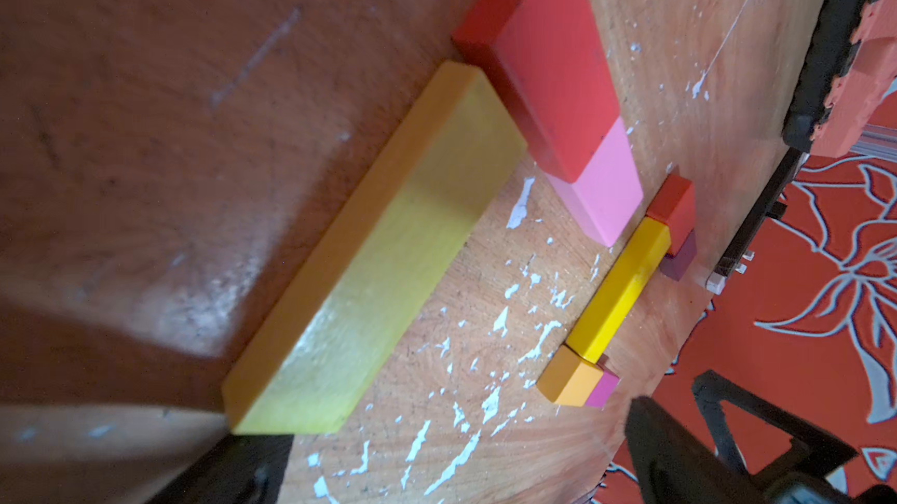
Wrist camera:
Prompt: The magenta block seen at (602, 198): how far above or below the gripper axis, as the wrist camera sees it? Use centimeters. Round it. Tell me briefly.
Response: Roughly 3 cm up.

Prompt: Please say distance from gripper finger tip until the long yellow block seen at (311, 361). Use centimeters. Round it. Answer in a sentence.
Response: That's about 4 cm.

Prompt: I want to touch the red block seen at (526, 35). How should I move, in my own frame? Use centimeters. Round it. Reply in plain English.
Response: 2 cm to the right, 9 cm up and 3 cm forward from the fingertips.

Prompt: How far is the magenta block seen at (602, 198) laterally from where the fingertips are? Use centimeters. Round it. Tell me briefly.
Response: Something like 6 cm to the right.

